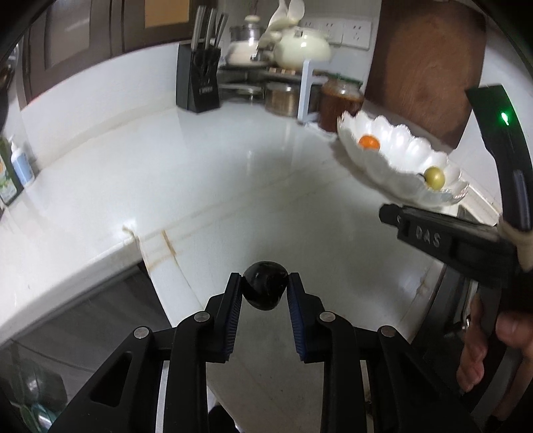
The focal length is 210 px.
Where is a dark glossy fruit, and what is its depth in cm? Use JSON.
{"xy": [263, 283], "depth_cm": 10.9}
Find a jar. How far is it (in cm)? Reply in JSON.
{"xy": [341, 94], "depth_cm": 34.5}
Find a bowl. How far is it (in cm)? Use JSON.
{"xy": [395, 160], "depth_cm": 36.0}
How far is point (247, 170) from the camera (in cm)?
30.0
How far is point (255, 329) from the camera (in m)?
0.15
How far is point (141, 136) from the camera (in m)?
0.41
